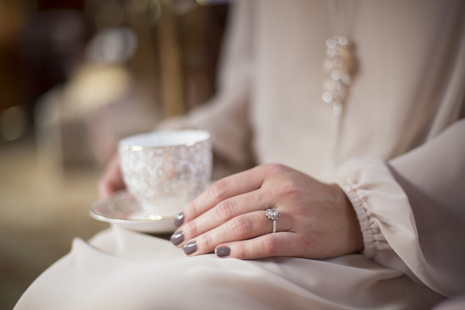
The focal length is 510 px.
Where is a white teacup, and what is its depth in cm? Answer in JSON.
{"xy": [166, 168], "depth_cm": 43.7}
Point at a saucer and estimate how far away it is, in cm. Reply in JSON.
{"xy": [130, 214], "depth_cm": 47.3}
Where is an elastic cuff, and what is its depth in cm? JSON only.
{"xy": [361, 218], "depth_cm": 39.0}
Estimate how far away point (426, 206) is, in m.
0.392
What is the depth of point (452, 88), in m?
0.456
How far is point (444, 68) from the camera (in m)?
0.470
